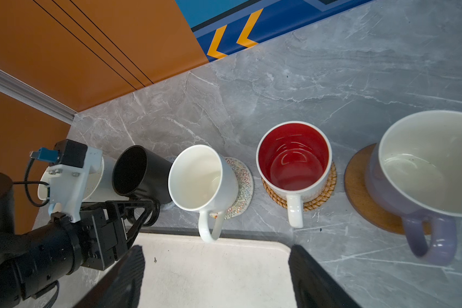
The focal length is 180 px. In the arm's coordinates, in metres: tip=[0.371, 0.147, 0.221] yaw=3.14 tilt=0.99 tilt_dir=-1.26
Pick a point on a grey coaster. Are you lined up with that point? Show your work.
Grey coaster: at (168, 205)
Where the gripper would land if lowered vertically: (278, 247)
Gap right in the picture ≈ -0.203 m
Gap up in the picture ≈ 0.071 m
Picture right, in the arm's axes = (cos(yaw), sin(yaw)) = (cos(3.14), sin(3.14)) = (-1.000, 0.002)
Picture up, in the arm's axes = (-sin(yaw), cos(yaw)) = (-0.002, -1.000)
Move = gap right × picture right + gap up × picture up = -0.203 × (-1.000, 0.002) + 0.071 × (-0.002, -1.000) = (0.203, -0.071) m
New position = tip + move = (0.371, 0.147) + (0.203, -0.071) = (0.574, 0.076) m
Distance to move = √(0.203² + (-0.071)²) = 0.215 m
Lined up (within 0.02 m)? 0.215 ≥ 0.02, so no
